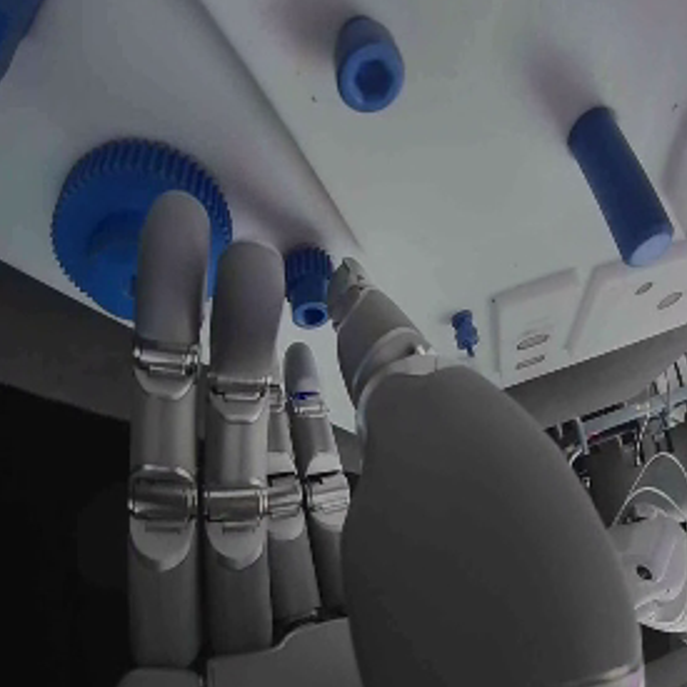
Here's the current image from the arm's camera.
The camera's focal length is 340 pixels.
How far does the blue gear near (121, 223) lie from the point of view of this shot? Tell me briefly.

3.4 inches.

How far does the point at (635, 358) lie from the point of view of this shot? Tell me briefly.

Depth: 12.7 inches.

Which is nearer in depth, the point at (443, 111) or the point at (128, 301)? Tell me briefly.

the point at (443, 111)

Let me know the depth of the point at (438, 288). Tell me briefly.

Approximately 6.5 inches.

